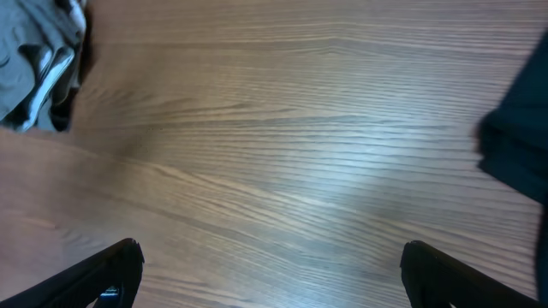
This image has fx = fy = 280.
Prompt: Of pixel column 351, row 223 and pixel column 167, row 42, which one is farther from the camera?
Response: My answer is pixel column 167, row 42.

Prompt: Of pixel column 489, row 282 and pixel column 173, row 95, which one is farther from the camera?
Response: My answer is pixel column 173, row 95.

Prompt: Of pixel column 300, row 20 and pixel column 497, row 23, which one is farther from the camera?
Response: My answer is pixel column 300, row 20.

